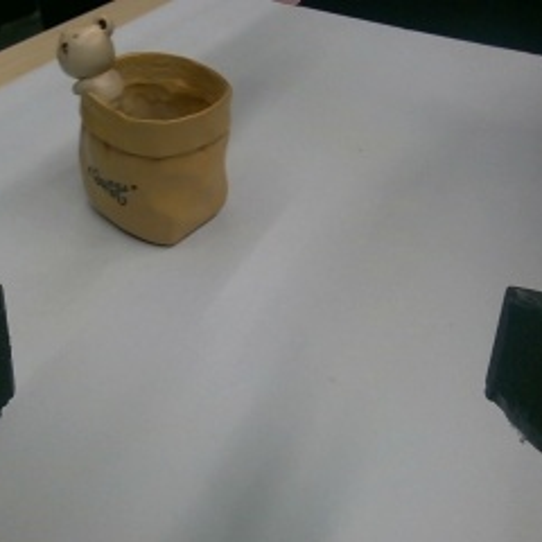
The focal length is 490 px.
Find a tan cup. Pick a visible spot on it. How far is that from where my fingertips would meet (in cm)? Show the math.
Where the fingertips would meet: pixel (247, 303), depth ≈ 11.4 cm
Tan cup: pixel (154, 138), depth ≈ 22.4 cm
Forward = object depth − fingertip depth = 22.4 − 11.4 = 11.0 cm
Right of the fingertips ≈ -3.3 cm
Down from the fingertips ≈ -6.8 cm
Total distance = √(forward² + right² + down²) = √(11.0² + (-3.3)² + (-6.8)²) = 13.3 cm
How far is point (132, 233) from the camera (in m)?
0.28
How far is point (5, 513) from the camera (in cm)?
17.6
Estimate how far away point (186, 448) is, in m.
0.20
